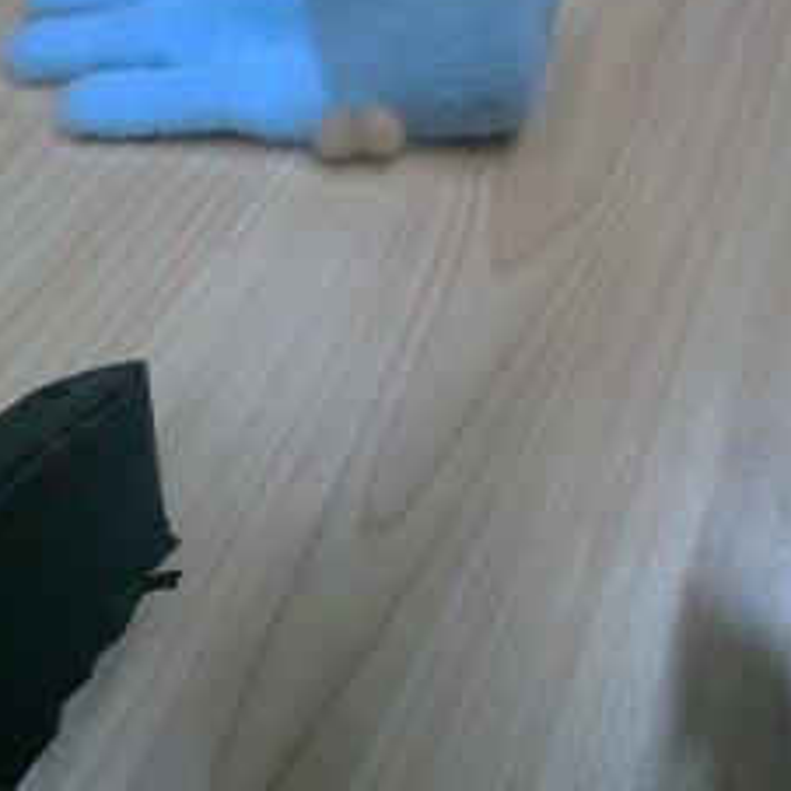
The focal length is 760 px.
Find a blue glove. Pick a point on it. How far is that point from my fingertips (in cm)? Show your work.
Where the fingertips would meet: at (512, 422), depth ≈ 11.4 cm
Blue glove: at (358, 50), depth ≈ 16.4 cm
Ahead = object depth - fingertip depth = 16.4 - 11.4 = 5.0 cm
Right of the fingertips ≈ -2.9 cm
Down from the fingertips ≈ -7.7 cm
Straight-line distance = √(ahead² + right² + down²) = √(5.0² + (-2.9)² + (-7.7)²) = 9.6 cm
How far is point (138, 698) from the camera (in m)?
0.103
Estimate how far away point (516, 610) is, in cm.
11.1
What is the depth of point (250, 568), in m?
0.114
